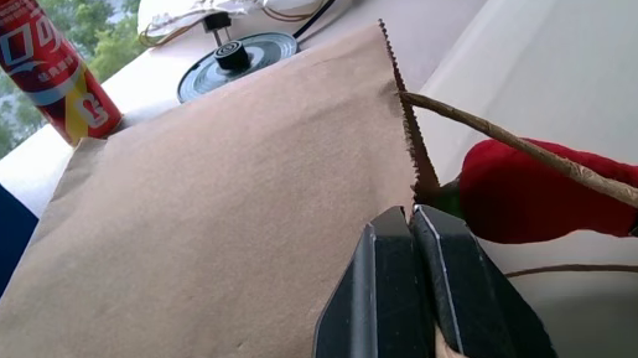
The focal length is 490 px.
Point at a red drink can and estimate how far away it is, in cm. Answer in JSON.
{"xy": [14, 29], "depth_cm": 40.2}
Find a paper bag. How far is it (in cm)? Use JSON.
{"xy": [185, 261], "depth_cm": 14.7}
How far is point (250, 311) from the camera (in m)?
0.121
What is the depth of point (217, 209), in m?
0.158
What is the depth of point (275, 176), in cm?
15.5
